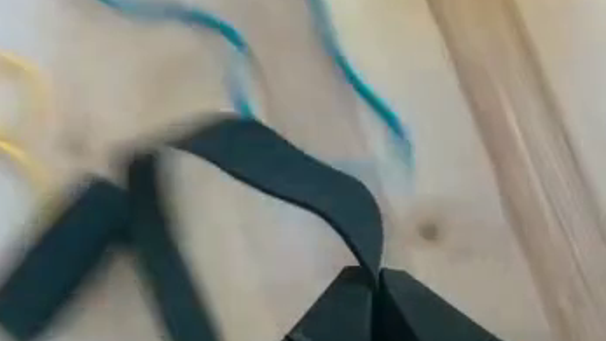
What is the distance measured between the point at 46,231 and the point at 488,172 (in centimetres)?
13.3

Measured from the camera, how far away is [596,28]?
163 millimetres

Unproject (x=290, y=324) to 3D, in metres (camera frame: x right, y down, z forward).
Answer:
(-0.004, 0.046, 0.169)

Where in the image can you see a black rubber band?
(231, 170)

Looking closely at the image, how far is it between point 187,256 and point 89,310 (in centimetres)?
3.7

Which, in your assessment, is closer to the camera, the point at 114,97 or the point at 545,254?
the point at 545,254

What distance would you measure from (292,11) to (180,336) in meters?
0.11

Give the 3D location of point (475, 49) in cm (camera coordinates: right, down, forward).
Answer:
(5.2, -3.6, 16.9)

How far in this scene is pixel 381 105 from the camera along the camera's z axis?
17.3cm

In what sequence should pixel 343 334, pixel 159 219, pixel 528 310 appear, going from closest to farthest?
pixel 343 334, pixel 528 310, pixel 159 219

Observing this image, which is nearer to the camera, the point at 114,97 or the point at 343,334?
the point at 343,334

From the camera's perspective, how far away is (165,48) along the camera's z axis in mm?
189

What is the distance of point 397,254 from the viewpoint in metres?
0.17

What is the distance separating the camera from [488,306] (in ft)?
0.52

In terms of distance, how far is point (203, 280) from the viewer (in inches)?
6.93

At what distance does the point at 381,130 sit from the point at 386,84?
0.01 meters

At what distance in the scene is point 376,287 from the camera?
9.5 centimetres

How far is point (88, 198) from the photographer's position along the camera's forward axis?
17.5 centimetres
